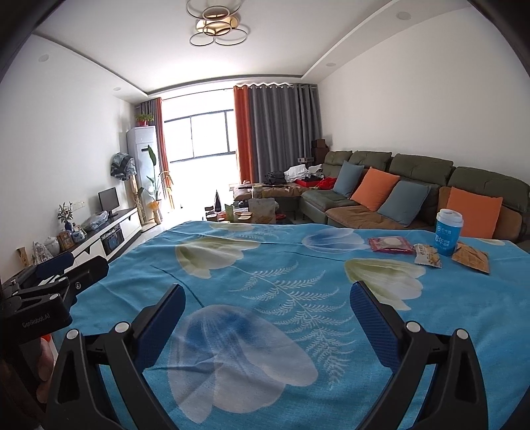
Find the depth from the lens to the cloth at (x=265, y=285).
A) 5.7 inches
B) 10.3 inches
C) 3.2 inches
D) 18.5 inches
B
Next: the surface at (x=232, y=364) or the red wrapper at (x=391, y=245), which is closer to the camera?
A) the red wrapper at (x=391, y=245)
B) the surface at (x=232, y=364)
B
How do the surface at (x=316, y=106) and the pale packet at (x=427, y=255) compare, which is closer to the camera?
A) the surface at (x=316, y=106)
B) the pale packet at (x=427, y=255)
B
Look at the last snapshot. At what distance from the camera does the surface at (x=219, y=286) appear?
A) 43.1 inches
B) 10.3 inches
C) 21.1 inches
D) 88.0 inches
B
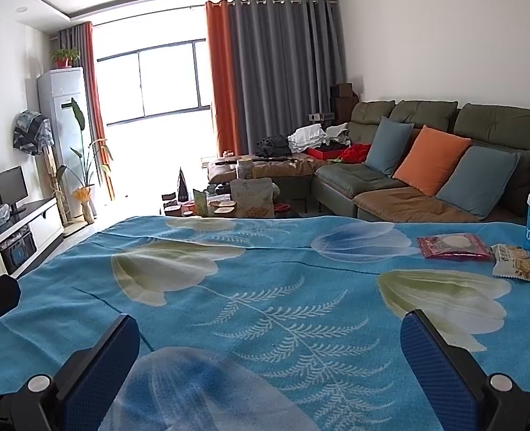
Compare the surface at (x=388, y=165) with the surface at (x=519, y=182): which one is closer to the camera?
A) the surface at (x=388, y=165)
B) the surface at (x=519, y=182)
B
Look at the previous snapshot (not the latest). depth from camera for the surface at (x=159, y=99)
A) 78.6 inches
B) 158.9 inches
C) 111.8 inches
C
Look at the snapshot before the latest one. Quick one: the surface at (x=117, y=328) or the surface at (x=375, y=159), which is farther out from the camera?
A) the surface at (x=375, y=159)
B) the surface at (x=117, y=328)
A
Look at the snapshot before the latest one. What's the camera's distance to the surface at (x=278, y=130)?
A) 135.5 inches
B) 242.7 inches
A
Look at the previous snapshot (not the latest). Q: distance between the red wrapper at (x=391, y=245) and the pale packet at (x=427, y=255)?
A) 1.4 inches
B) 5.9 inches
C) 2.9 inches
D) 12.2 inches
C
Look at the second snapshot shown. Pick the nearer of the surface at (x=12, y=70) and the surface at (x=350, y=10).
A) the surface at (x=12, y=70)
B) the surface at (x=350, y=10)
A
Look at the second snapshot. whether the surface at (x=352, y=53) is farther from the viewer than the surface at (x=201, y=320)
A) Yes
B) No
A
